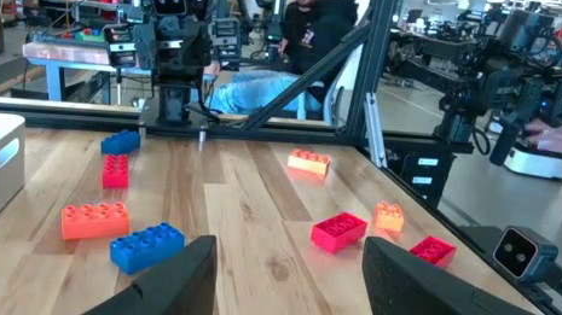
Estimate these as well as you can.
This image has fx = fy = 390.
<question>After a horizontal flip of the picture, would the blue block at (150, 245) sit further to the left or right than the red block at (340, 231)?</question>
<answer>right</answer>
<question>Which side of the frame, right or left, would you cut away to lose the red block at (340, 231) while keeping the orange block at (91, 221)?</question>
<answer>right</answer>
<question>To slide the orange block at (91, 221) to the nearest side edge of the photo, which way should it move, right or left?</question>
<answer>left</answer>
